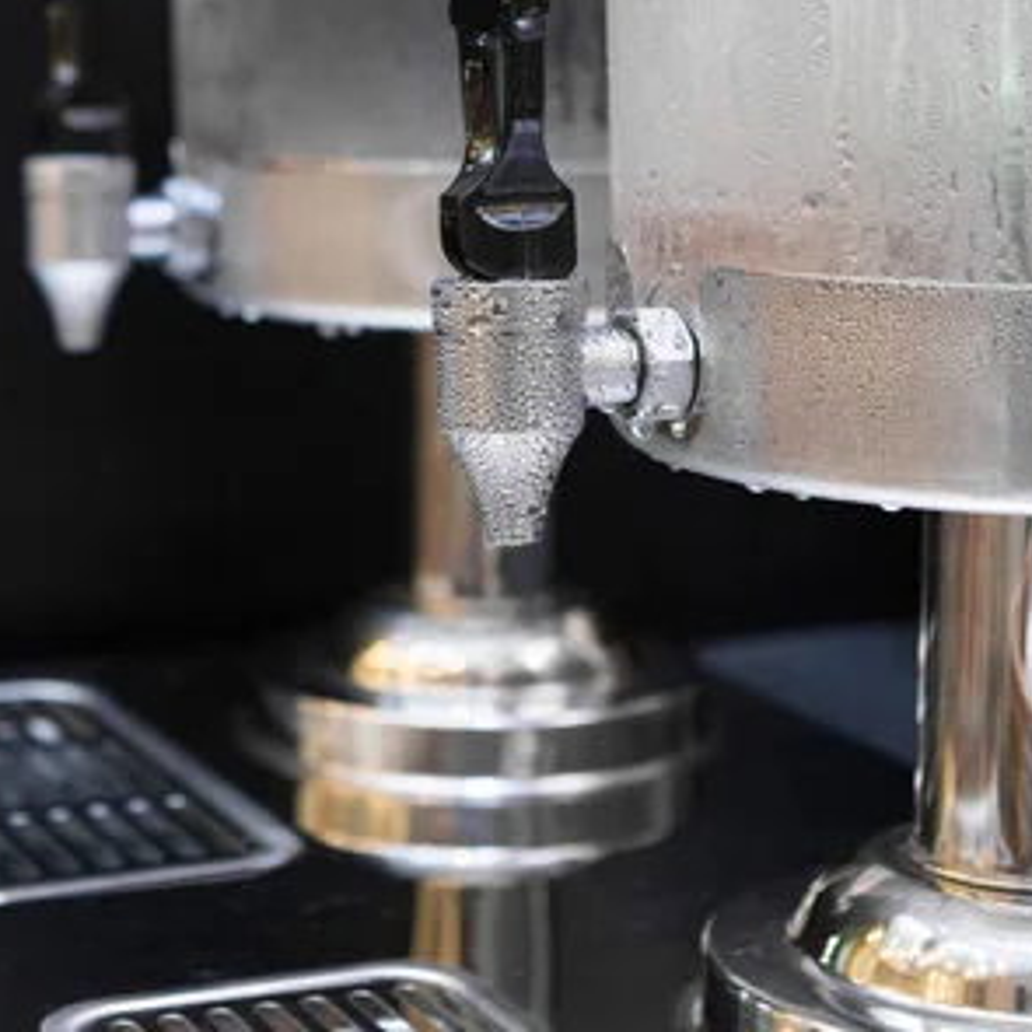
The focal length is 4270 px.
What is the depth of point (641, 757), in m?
1.19
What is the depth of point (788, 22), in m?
0.91
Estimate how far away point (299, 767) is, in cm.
119.1
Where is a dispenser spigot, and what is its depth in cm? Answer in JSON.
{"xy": [526, 285], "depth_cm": 90.4}
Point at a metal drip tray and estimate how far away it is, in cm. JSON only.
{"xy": [22, 792], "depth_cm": 117.5}
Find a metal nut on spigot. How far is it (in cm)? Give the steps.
Position in the image: (662, 372)
Edge pixels: (659, 309), (662, 432)
Span in pixels = √((662 − 659)² + (432 − 309)²) = 123 px
Physical span ≈ 2.6 cm
Distance = focal length × physical span / span in pixels = 4270 × 2.6 / 123 = 90.3 cm
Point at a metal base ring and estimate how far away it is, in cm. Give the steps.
Position in the image: (477, 743)
Edge pixels: (246, 725), (697, 757)
Span in pixels = √((697 − 246)² + (757 − 725)²) = 452 px
Physical span ≈ 12.5 cm
Distance = focal length × physical span / span in pixels = 4270 × 12.5 / 452 = 118.1 cm
